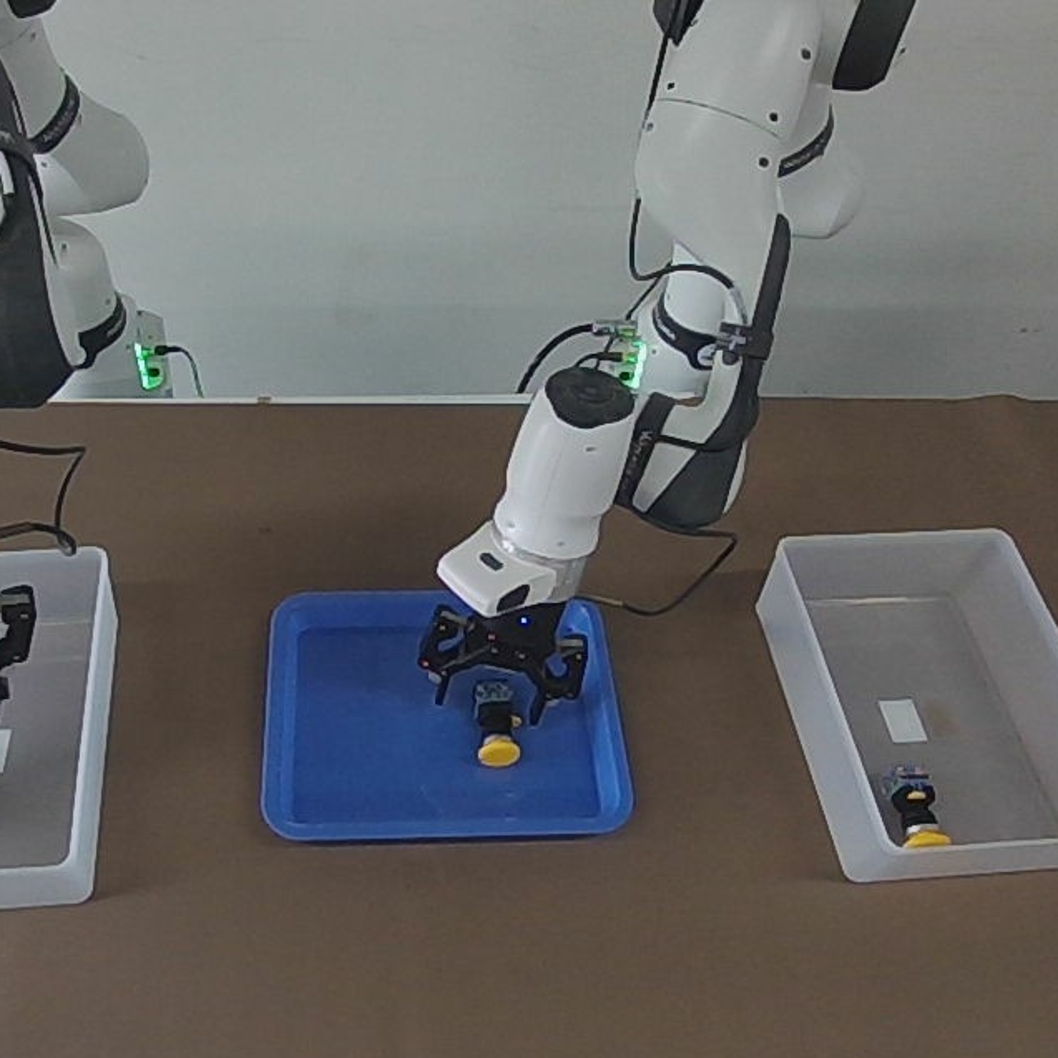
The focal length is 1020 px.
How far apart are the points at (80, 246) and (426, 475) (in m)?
0.494
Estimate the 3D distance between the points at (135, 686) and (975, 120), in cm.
161.4
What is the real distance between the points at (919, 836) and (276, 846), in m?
0.570
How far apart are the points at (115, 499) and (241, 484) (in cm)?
14.2
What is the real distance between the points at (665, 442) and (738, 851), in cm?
37.9
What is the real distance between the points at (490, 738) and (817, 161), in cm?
69.5
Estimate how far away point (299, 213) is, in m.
1.745
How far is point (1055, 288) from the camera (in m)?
1.921
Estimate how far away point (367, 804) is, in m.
0.936
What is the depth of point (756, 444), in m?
1.210
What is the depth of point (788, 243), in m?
0.788
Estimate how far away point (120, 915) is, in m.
0.874
